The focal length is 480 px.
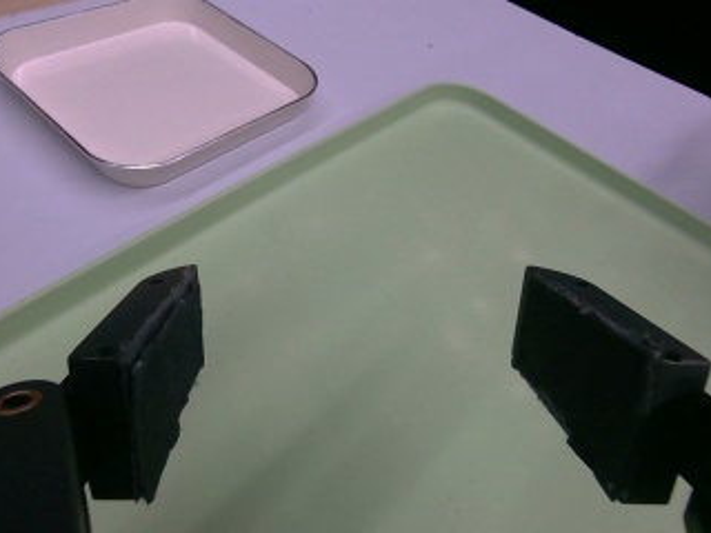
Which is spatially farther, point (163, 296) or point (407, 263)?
point (407, 263)

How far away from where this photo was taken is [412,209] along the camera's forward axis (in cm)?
26.5

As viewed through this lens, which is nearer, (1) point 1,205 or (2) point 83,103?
(1) point 1,205

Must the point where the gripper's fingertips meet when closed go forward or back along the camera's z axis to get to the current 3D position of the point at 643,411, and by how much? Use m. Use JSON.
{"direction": "back", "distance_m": 0.045}

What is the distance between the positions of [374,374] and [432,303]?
4.9cm

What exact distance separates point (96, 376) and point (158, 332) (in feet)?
0.036

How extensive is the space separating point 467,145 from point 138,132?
7.90 inches

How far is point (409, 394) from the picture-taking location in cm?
19.7

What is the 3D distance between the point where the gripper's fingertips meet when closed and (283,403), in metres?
0.087

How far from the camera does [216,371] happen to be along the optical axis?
184mm

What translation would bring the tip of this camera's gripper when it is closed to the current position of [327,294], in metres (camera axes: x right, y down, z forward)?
(-0.014, 0.005, 0.104)

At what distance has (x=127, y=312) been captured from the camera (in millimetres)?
73

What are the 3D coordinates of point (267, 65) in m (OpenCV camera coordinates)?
(-0.060, -0.136, 0.321)

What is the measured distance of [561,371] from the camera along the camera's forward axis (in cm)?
8.4

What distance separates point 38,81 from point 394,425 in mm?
281

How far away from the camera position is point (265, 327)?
0.201m

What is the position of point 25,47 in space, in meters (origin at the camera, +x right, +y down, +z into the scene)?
(-0.201, -0.134, 0.277)

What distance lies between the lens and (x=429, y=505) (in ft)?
0.564

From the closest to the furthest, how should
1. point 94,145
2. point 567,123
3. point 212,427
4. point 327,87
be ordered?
point 212,427 < point 94,145 < point 327,87 < point 567,123

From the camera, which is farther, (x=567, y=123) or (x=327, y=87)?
(x=567, y=123)

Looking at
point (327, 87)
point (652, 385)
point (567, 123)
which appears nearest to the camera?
point (652, 385)

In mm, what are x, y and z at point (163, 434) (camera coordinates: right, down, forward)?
(-31, 27, 75)

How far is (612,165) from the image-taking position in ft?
1.029

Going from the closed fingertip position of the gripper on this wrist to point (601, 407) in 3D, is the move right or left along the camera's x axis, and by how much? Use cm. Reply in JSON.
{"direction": "right", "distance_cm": 3.7}

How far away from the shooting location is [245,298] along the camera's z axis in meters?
0.207

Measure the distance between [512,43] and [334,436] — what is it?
15.39 inches
